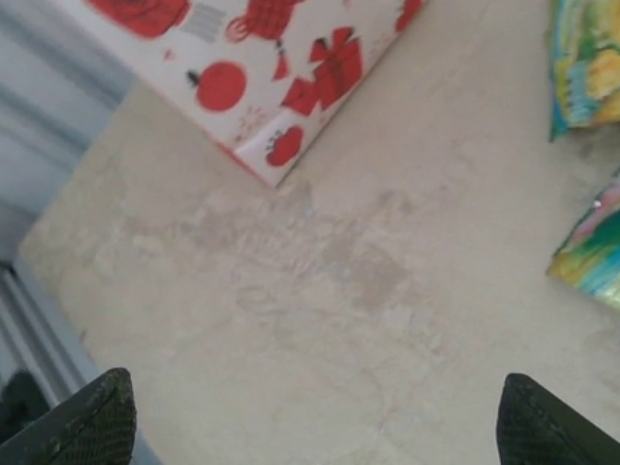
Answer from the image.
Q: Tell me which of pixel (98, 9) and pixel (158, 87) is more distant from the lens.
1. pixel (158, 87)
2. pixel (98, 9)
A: 1
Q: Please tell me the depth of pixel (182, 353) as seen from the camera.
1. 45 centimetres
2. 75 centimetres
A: 1
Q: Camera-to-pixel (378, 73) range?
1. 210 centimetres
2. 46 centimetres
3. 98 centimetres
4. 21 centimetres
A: 2
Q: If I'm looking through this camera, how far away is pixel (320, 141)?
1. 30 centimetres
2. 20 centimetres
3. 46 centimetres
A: 3
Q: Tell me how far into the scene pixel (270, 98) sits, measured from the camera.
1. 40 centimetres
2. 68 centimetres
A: 1
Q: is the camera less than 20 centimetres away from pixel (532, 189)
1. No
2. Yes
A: 1
